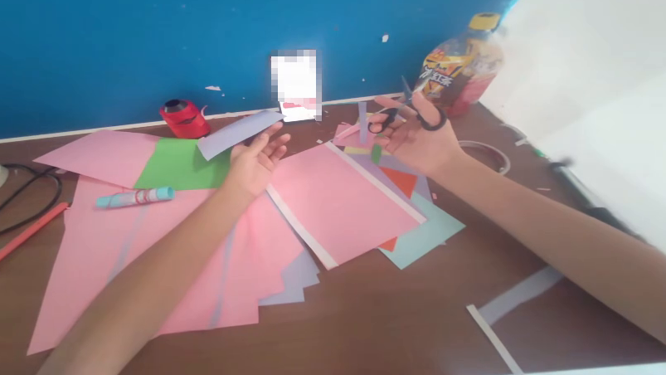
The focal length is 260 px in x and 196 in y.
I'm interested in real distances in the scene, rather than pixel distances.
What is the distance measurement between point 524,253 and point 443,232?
0.082 metres

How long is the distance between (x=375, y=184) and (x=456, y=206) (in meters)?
0.105

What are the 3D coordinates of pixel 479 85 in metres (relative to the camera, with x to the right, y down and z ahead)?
(0.223, -0.207, 0.410)

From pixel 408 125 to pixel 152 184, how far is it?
16.10 inches

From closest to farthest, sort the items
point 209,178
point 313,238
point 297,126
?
1. point 313,238
2. point 209,178
3. point 297,126

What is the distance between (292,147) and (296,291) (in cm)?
26.8

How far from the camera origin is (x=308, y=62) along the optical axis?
386 mm

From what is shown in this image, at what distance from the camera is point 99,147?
0.403 metres

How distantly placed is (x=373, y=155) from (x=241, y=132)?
22.5 cm

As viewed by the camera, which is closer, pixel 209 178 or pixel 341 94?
pixel 209 178

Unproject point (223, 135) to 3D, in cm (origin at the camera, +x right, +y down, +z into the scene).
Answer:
(-18.9, -11.6, 41.5)

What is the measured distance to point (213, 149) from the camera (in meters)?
0.384

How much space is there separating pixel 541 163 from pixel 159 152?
0.610m

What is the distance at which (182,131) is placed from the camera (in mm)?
411

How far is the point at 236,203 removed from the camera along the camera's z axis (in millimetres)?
336

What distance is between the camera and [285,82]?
15.74 inches

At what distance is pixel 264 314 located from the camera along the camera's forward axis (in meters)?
0.310

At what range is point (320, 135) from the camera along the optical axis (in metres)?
0.461

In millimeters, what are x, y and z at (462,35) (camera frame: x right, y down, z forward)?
(213, -327, 408)

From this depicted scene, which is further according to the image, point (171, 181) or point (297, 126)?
point (297, 126)

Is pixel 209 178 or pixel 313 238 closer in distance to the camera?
pixel 313 238

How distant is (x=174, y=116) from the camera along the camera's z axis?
377 millimetres

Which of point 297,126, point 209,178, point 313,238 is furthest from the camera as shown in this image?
point 297,126
